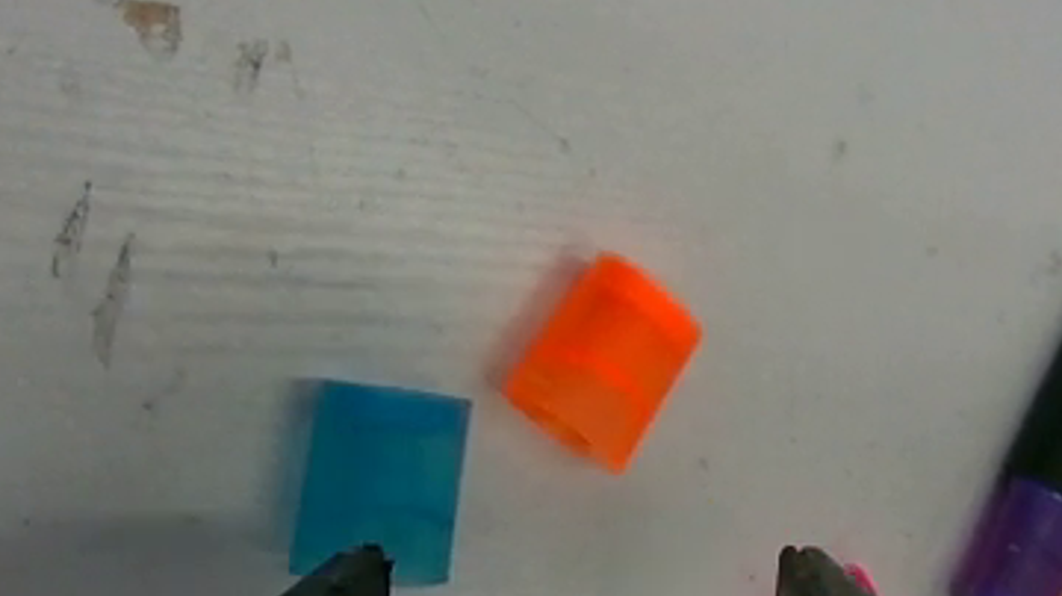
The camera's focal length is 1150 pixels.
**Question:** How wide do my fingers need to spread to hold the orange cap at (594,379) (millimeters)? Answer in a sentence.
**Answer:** A grasp on the orange cap at (594,379) requires a jaw opening of about 24 mm.

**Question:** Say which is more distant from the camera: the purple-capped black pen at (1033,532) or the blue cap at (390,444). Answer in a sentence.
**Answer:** Of the purple-capped black pen at (1033,532) and the blue cap at (390,444), the one sitting further away is the purple-capped black pen.

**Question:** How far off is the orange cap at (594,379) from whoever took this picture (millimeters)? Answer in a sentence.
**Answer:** The camera sees the orange cap at (594,379) at a depth of 197 mm.

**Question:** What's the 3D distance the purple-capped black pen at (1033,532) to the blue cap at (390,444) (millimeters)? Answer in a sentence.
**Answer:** Measured point to point, the purple-capped black pen at (1033,532) and the blue cap at (390,444) are 155 mm apart.

